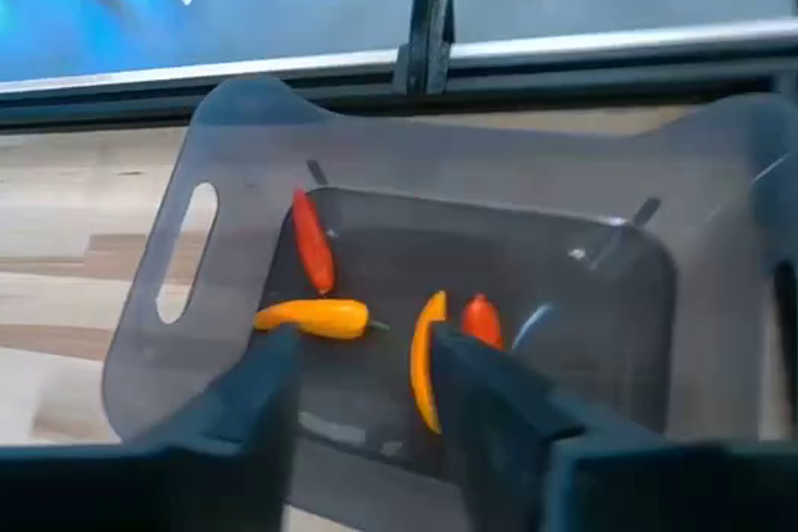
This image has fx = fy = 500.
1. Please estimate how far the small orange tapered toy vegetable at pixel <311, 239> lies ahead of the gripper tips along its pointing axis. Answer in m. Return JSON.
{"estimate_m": 0.134}
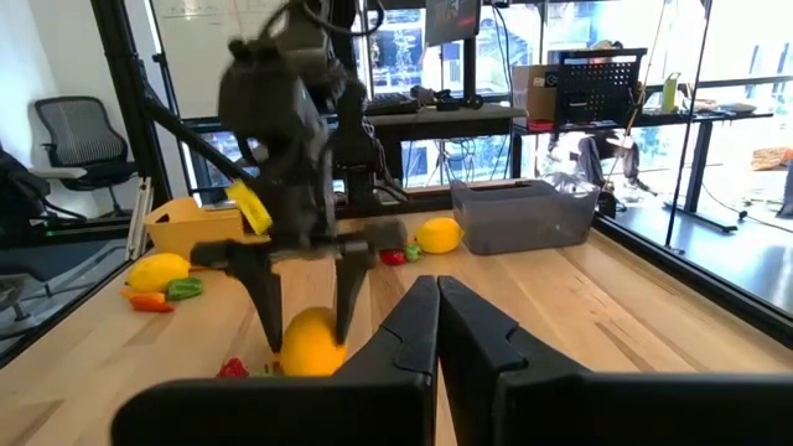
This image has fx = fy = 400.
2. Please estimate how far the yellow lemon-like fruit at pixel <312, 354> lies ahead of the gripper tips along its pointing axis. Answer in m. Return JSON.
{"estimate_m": 0.165}
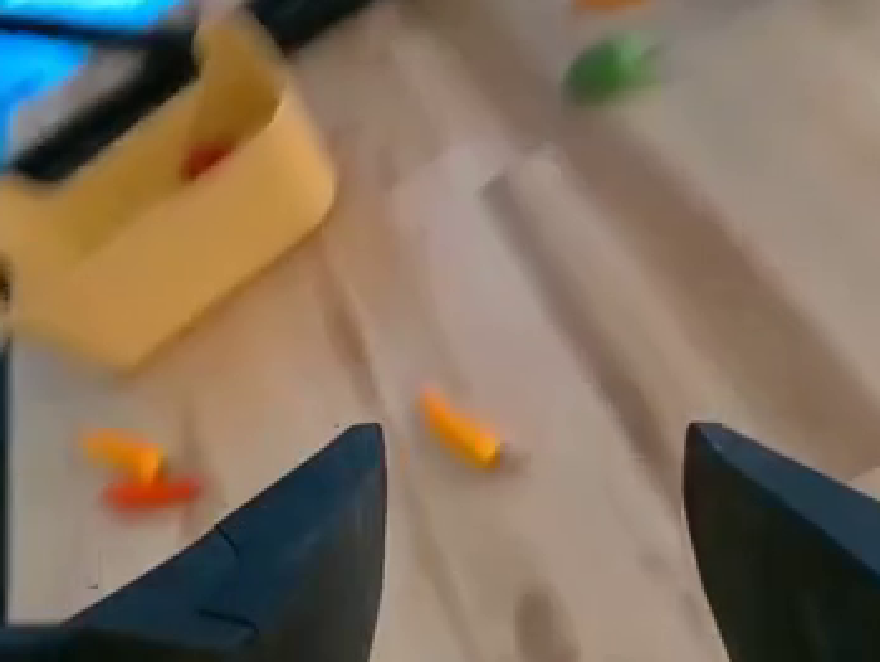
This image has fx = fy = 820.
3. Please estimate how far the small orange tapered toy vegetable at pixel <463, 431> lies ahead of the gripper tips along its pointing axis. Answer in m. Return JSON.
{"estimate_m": 0.217}
